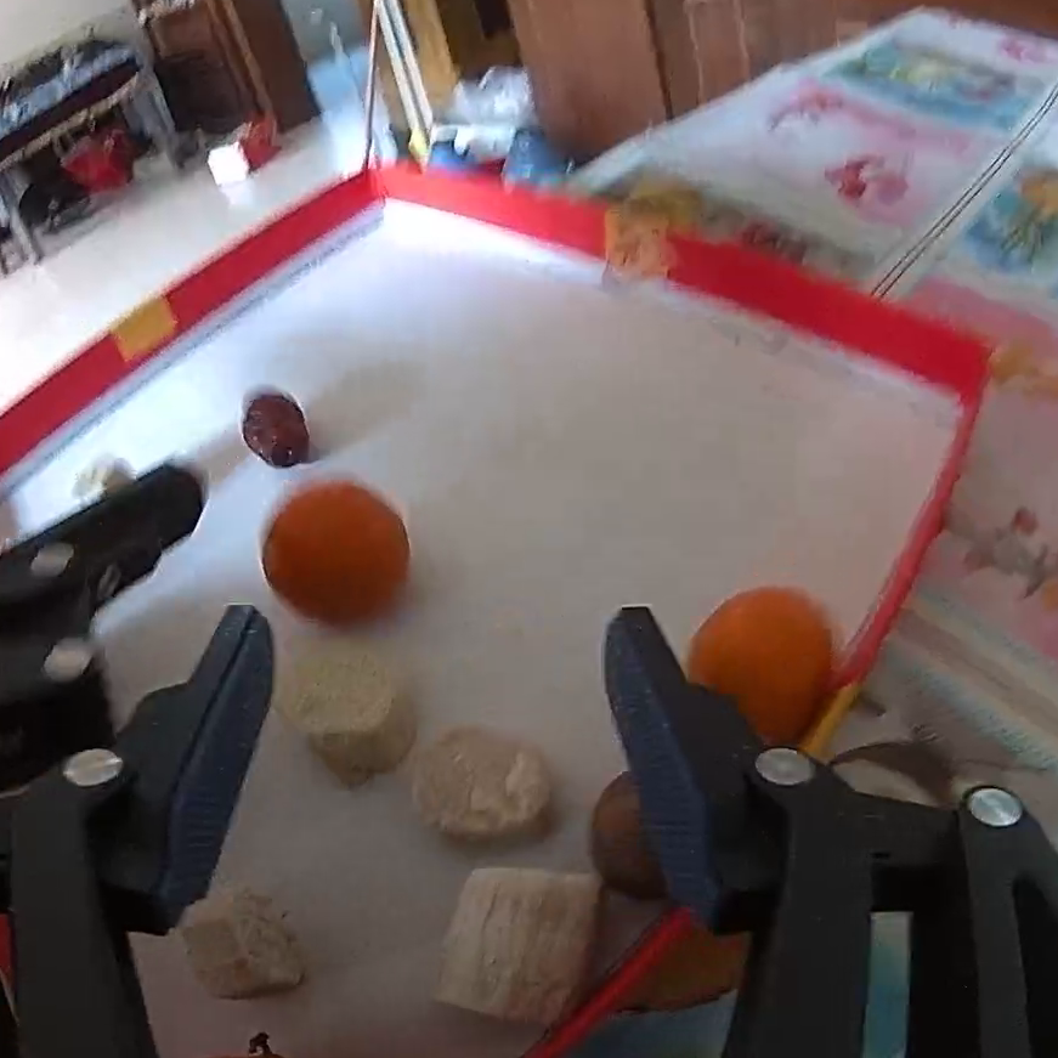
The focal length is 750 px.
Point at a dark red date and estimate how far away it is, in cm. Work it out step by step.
Position in the image: (276, 429)
Edges: (264, 388), (284, 469)
Apparent size = √((284 − 264)² + (469 − 388)²) = 83 px
Real size ≈ 2.5 cm
Depth = focal length × real size ÷ apparent size = 750 × 2.5 ÷ 83 = 22.6 cm
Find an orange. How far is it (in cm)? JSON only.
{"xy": [334, 550], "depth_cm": 16.2}
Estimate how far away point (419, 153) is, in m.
2.15
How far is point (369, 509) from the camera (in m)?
0.17
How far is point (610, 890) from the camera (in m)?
0.11
